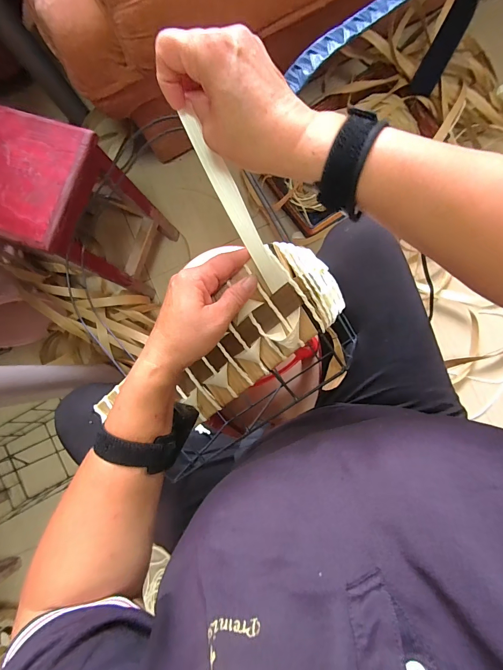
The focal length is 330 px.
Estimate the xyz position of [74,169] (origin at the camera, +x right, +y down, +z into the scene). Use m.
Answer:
(-0.303, -0.284, 0.558)

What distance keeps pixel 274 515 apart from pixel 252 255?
0.22 metres

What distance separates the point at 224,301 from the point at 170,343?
6.2cm

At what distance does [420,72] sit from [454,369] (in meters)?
0.73

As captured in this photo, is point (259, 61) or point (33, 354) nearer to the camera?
point (259, 61)

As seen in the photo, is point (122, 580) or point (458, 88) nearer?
point (122, 580)

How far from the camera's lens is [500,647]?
139 millimetres

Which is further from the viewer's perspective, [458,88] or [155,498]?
[458,88]

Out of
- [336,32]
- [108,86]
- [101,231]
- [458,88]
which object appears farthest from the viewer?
[101,231]

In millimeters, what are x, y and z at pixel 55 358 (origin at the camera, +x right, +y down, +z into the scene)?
(-594, 71, 986)

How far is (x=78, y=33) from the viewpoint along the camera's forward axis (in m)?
0.53

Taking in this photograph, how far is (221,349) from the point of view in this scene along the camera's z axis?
1.160 ft

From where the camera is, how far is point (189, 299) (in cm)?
28.5

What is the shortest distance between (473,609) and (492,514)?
63 mm

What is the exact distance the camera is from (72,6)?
0.52 metres

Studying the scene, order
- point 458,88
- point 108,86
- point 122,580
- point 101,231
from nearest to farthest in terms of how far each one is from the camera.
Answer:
point 122,580
point 108,86
point 458,88
point 101,231

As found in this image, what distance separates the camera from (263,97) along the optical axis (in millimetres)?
219

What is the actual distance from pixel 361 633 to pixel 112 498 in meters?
0.20

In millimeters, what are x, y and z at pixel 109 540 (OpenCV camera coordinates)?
(-119, 171, 272)

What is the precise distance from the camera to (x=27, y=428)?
0.99 m

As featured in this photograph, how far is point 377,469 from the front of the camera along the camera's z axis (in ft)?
0.78

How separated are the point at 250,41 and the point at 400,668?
14.39 inches

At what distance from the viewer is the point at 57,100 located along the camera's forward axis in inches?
38.44
